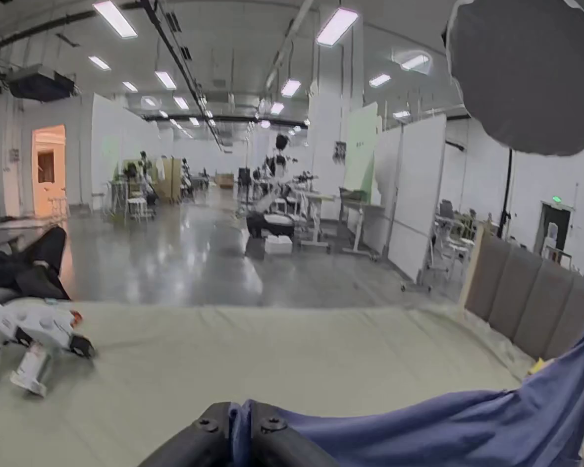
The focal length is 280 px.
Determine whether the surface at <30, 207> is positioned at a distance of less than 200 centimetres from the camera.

no

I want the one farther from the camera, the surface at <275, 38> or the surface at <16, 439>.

the surface at <275, 38>

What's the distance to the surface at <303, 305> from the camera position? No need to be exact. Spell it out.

two hundred sixteen centimetres

